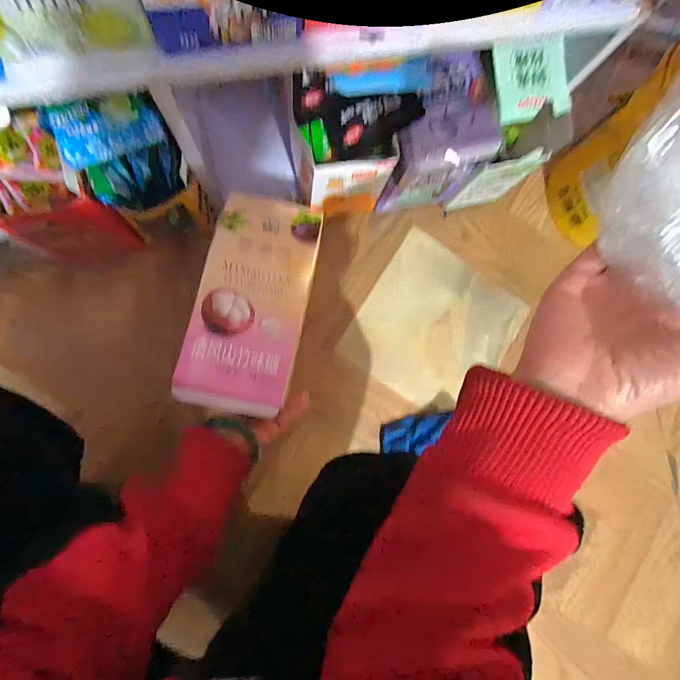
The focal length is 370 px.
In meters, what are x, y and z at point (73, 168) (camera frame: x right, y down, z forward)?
(-0.282, -0.182, 0.390)

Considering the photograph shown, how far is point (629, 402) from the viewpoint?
0.610 feet

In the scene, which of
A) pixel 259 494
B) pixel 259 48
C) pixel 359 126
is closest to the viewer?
pixel 259 48

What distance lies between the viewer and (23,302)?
562 mm

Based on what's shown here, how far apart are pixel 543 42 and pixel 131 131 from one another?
0.506 m

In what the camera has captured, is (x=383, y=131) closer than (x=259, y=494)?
Yes

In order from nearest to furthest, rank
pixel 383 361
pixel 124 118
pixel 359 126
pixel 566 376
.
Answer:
pixel 566 376 → pixel 124 118 → pixel 359 126 → pixel 383 361

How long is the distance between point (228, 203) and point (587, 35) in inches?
18.24

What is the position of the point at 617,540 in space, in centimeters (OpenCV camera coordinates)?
(49.9, 36.1, 66.3)

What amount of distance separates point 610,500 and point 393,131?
0.728 m

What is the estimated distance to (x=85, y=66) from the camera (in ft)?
1.029

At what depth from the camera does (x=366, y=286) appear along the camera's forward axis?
2.084 ft

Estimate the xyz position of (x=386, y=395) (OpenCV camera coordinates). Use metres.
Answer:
(0.081, 0.096, 0.637)

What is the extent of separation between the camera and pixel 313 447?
60.4 centimetres

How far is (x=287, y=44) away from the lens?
0.327 meters

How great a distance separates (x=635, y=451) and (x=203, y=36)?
0.881 metres

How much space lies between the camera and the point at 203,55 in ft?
1.047

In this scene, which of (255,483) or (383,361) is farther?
(383,361)

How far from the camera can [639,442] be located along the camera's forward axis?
2.242ft

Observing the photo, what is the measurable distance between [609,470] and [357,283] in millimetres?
573

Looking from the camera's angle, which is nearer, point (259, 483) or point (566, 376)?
point (566, 376)

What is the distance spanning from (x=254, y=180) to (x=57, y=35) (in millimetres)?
337

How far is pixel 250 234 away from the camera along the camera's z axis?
1.408 ft
